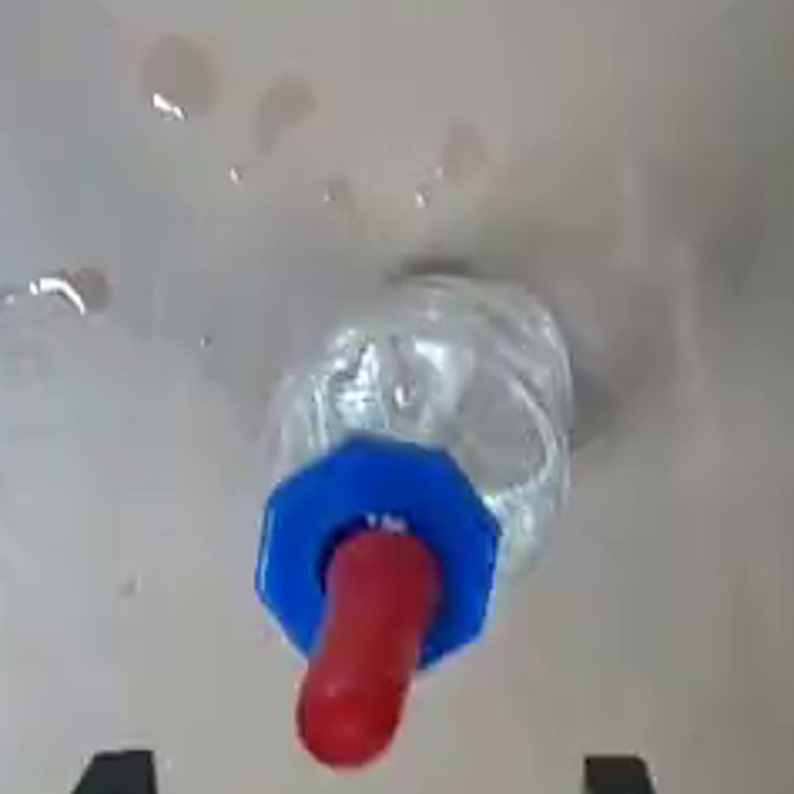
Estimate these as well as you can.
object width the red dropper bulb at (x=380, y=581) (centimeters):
1.2
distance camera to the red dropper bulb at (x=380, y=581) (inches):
6.9
